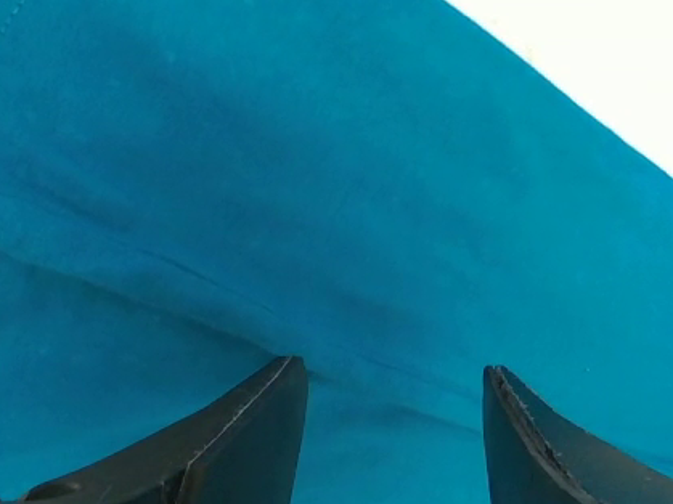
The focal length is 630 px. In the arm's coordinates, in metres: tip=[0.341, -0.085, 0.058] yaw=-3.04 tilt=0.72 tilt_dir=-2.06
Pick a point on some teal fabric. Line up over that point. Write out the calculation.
Teal fabric: pixel (208, 145)
Spot straight below the gripper: (333, 323)
Error right in the picture ≈ -0.032 m
Error up in the picture ≈ 0.052 m
Picture right, in the arm's axes = (cos(yaw), sin(yaw)) = (cos(-3.04), sin(-3.04)) = (-0.995, -0.101)
Picture up, in the arm's axes = (-sin(yaw), cos(yaw)) = (0.101, -0.995)
Move = error right × picture right + error up × picture up = -0.032 × (-0.995, -0.101) + 0.052 × (0.101, -0.995) = (0.037, -0.049) m
Target = tip + move = (0.341, -0.085) + (0.037, -0.049) = (0.378, -0.134) m
Distance to move = √(0.037² + (-0.049)²) = 0.061 m
Lined up before moving (within 0.02 m)? 0.061 ≥ 0.02, so no
